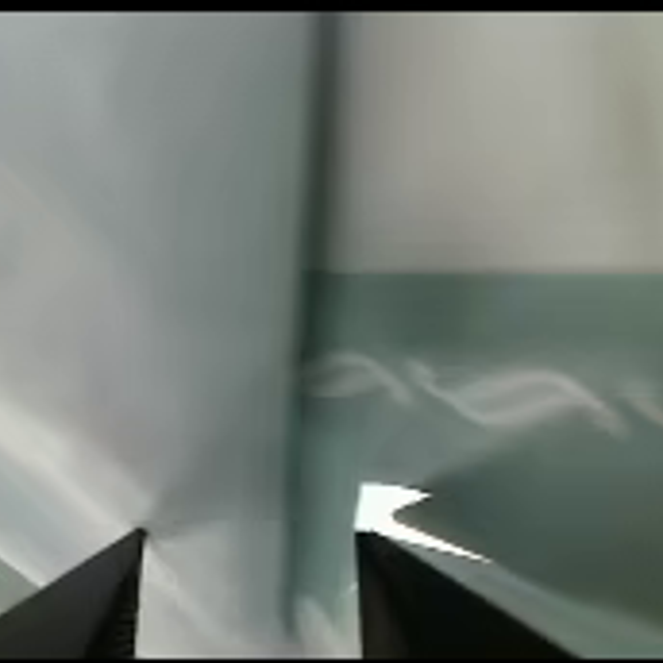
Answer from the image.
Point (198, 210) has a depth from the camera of 17.3 centimeters.
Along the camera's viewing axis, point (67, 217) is 19.9 centimeters out.
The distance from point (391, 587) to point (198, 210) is 8.2 centimeters.
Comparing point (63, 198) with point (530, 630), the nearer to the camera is point (530, 630).
